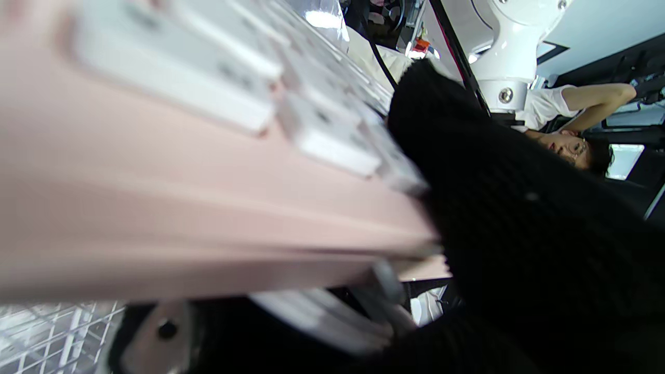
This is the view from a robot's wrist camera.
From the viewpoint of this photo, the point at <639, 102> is 68 inches away.
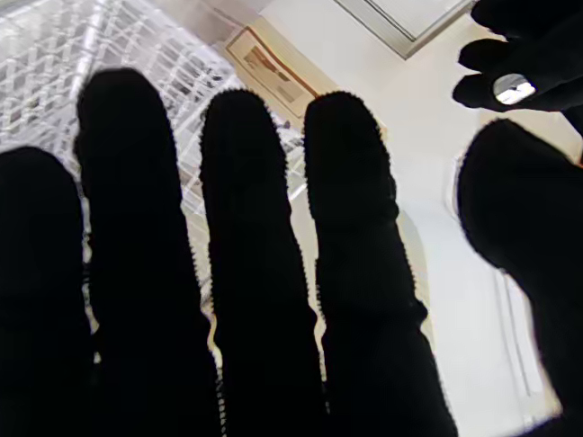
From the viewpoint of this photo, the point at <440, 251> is 26 inches away.
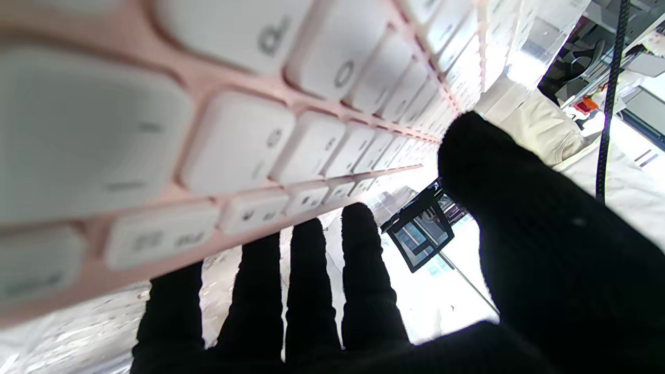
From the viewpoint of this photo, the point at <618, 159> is 33 inches away.
